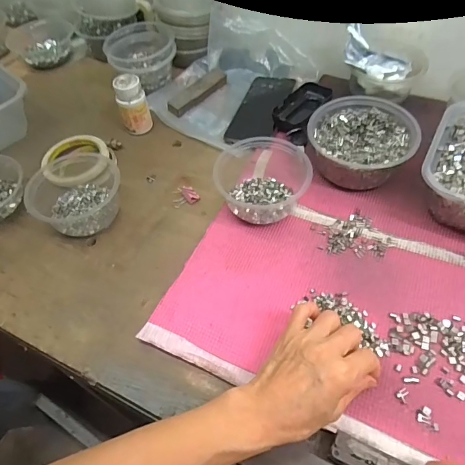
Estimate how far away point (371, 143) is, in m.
0.499
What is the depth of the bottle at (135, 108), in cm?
61.0
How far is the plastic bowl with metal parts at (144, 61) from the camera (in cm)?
69.2
